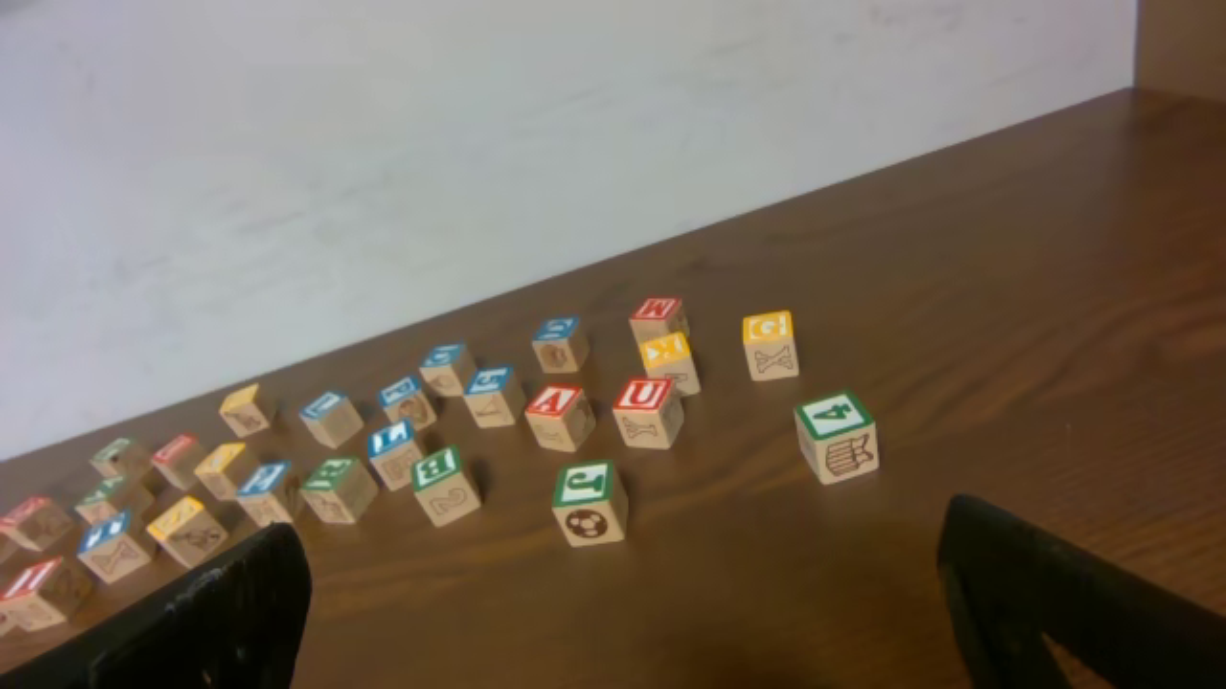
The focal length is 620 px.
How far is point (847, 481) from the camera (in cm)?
30.8
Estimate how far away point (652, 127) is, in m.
0.571
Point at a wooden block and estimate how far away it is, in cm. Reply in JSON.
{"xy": [445, 487], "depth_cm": 36.1}
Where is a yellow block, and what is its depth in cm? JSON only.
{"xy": [769, 326], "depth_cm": 38.8}
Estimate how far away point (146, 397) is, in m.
0.649
